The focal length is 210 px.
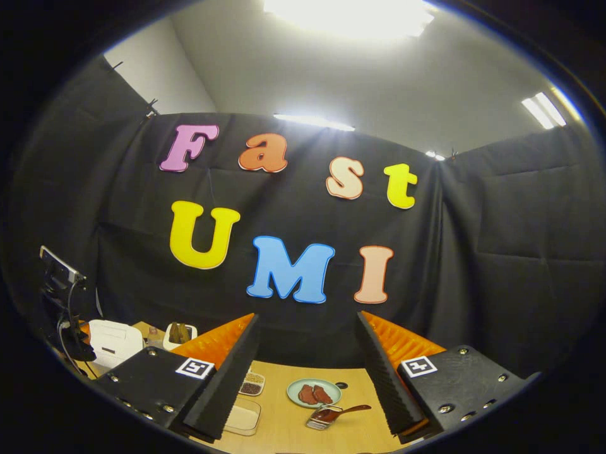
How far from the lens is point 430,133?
219.3 cm

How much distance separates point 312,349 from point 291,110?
3139 millimetres

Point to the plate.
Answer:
(295, 393)

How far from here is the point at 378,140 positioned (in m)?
1.005

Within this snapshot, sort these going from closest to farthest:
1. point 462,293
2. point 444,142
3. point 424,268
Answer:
point 462,293, point 424,268, point 444,142

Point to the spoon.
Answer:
[347,410]

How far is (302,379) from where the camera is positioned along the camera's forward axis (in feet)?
1.914

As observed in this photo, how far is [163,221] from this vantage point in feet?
2.417

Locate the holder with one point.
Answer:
(317, 424)

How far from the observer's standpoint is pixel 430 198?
37.54 inches

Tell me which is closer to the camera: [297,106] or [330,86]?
[330,86]

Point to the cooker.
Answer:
[113, 340]

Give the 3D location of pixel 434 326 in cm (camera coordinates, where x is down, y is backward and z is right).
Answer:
(50.8, -66.6, 59.3)

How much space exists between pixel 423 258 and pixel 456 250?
0.178m

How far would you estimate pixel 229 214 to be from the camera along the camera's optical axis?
795 mm

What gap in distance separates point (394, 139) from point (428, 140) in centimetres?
56.6

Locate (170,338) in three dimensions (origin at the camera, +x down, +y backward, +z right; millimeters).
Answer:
(427, -476, -458)

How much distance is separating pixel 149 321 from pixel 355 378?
1023 mm

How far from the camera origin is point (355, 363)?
761mm

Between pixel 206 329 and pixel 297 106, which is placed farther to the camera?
pixel 297 106

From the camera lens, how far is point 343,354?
2.532ft
